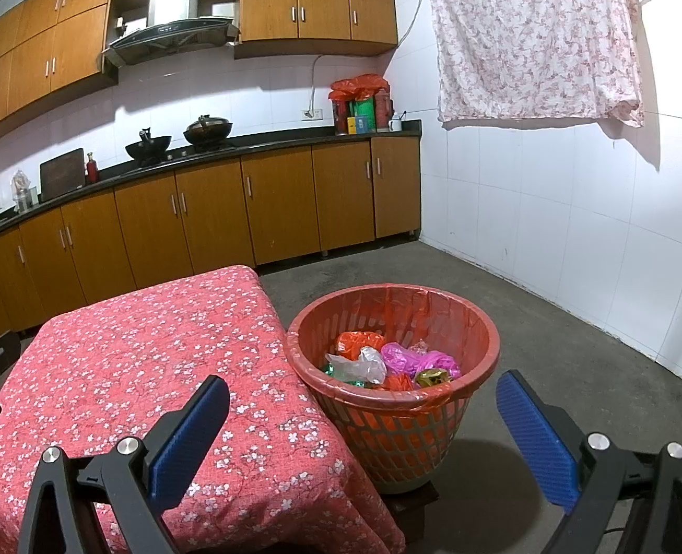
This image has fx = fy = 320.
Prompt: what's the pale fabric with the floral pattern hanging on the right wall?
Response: A curtain

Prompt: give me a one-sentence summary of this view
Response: A two-fingered gripper with blue pads faces a red plastic basket holding crumpled bags, beside a table with a red floral cloth in a kitchen with wooden cabinets.

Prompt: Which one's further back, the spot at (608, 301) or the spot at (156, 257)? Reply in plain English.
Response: Comparing how far the spot at (608, 301) and the spot at (156, 257) are from the camera, the farther is the spot at (156, 257).

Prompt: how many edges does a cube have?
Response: A cube has 12 edges.

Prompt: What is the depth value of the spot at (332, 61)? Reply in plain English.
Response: The spot at (332, 61) is at a depth of 2.05 m.

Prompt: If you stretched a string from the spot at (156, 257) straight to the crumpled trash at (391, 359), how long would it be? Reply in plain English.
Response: The 3D distance between the spot at (156, 257) and the crumpled trash at (391, 359) comes to 1.62 m.

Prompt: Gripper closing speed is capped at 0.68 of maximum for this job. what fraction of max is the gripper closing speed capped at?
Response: 0.68 of maximum

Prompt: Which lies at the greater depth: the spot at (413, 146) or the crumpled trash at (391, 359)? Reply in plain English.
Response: Measured from the camera, the farther of the spot at (413, 146) and the crumpled trash at (391, 359) is the spot at (413, 146).

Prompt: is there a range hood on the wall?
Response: Yes, there is.

